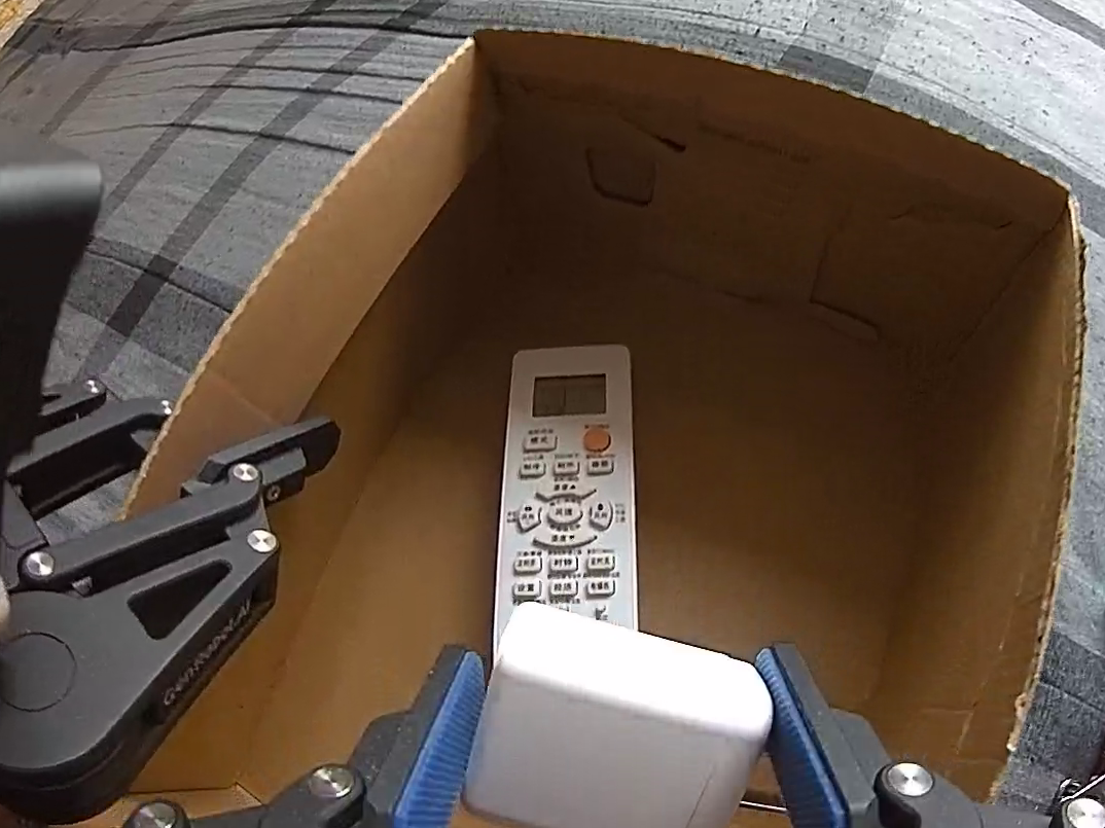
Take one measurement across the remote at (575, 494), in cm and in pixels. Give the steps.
Physical size ~ 4.5 cm
Edge pixels: (502, 494), (633, 494)
Size in the image = 633 - 502 = 131 px
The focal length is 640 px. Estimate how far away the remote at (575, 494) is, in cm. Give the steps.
Depth = focal length * physical size / size in the image = 640 * 4.5 / 131 = 22.0 cm
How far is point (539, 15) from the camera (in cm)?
34.5
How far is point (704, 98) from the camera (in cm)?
17.8
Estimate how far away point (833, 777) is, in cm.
7.6
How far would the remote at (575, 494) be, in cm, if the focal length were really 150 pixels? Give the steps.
Depth = focal length * physical size / size in the image = 150 * 4.5 / 131 = 5.2 cm
